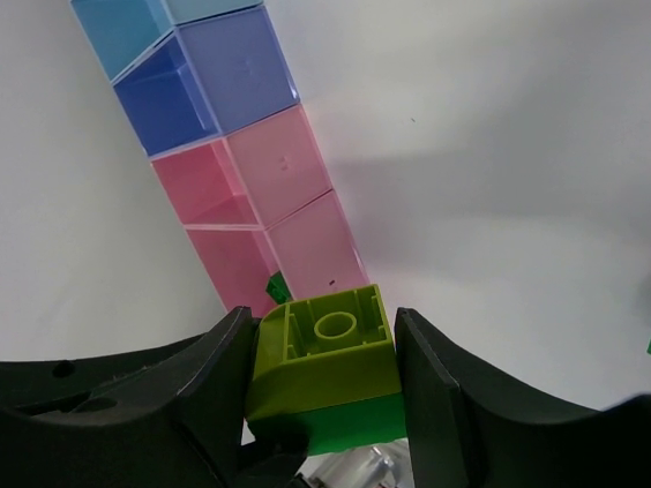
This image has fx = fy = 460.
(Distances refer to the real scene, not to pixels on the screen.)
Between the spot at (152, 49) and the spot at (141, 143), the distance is thirteen centimetres.
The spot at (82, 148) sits sixty-six centimetres from the camera.
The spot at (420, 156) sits thirty centimetres from the camera.
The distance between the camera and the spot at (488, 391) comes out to seven centimetres.
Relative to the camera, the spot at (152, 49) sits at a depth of thirty-three centimetres.
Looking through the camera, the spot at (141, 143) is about forty-four centimetres away.
